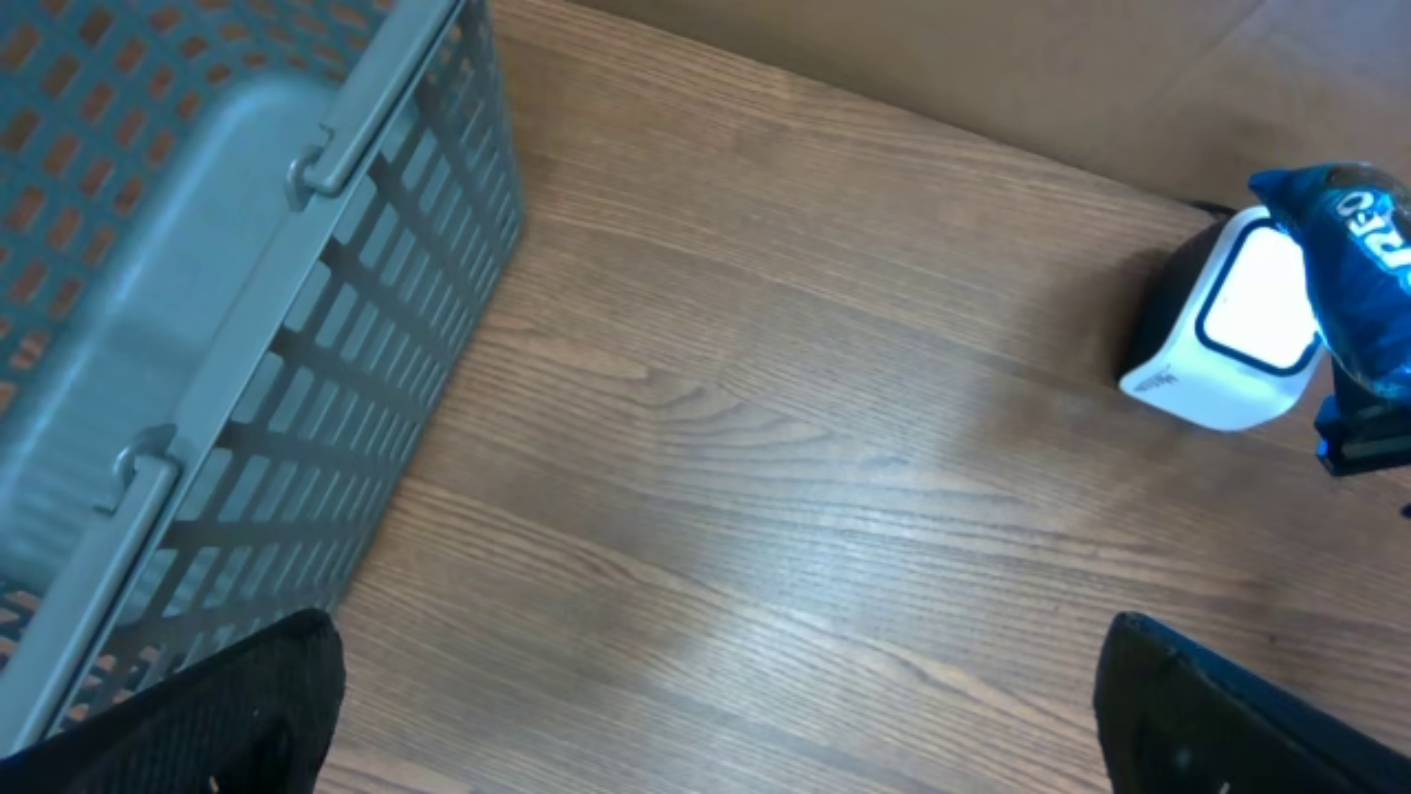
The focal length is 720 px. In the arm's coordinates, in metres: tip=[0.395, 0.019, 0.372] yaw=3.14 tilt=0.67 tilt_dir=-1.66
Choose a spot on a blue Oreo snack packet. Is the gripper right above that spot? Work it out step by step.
Blue Oreo snack packet: pixel (1339, 201)
Spot straight below the gripper: (667, 576)
Error right in the image ≈ 0.292 m
Error up in the image ≈ 0.167 m
Image right, in the arm's axes = (cos(yaw), sin(yaw)) = (cos(3.14), sin(3.14)) = (-1.000, 0.002)
Image up, in the arm's axes = (-sin(yaw), cos(yaw)) = (-0.002, -1.000)
Move = error right × image right + error up × image up = 0.292 × (-1.000, 0.002) + 0.167 × (-0.002, -1.000) = (-0.292, -0.166) m
Target = tip + move = (0.395, 0.019) + (-0.292, -0.166) = (0.103, -0.147) m
Distance to move = √((-0.292)² + (-0.166)²) = 0.336 m
Lined up (within 0.02 m)? 0.336 ≥ 0.02, so no
